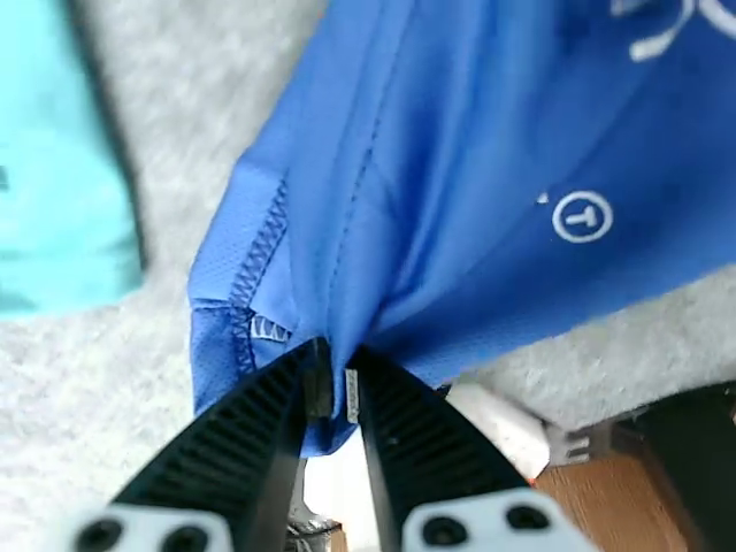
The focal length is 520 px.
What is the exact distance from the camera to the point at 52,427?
0.221 metres

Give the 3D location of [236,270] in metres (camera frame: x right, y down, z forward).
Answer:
(-0.034, 0.000, 0.149)

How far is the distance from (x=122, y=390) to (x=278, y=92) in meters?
0.138

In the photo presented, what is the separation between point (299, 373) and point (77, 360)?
0.123 metres

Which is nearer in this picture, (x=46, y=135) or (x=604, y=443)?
(x=46, y=135)

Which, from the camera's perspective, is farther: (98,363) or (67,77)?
(98,363)

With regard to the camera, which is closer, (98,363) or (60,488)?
(98,363)

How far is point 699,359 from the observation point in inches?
8.86

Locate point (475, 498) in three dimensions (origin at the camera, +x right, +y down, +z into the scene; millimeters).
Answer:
(18, 34, 79)

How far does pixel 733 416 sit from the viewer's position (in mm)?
225

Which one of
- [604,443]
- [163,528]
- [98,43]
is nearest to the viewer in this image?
[163,528]

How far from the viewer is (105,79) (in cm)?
13.8

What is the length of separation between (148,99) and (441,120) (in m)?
0.078

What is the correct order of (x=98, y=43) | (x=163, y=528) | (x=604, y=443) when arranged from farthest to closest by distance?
(x=604, y=443), (x=98, y=43), (x=163, y=528)

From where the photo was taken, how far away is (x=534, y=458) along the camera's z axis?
0.222 metres

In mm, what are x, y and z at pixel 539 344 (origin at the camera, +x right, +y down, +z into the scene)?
(74, 30, 209)

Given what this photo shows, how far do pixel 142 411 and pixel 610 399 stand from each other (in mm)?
203

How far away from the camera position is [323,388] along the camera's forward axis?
12.4 centimetres

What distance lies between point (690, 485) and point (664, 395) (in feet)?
0.135

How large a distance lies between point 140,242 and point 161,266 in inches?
0.43

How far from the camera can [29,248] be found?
150 mm

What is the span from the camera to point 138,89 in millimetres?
140

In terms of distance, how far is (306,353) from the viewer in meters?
0.125
